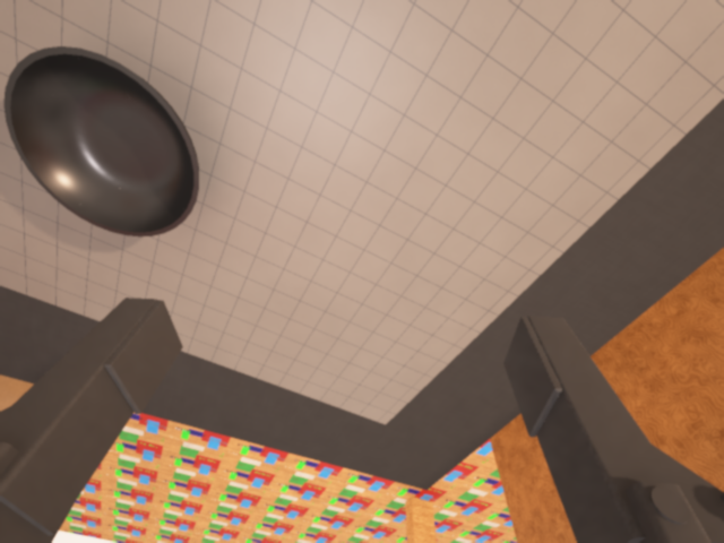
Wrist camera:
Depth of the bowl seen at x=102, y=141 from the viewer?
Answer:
I'd estimate 20.6 cm.
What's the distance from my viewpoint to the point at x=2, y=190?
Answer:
About 23.2 cm from the camera.
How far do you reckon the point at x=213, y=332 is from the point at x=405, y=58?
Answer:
About 25.2 cm.
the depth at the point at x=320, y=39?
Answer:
I'd say 17.6 cm.
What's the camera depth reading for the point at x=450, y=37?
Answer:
Looks like 17.3 cm.
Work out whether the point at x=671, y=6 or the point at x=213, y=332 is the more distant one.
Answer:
Looks like the point at x=213, y=332.
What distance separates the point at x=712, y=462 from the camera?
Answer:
Somewhere near 30.1 cm.
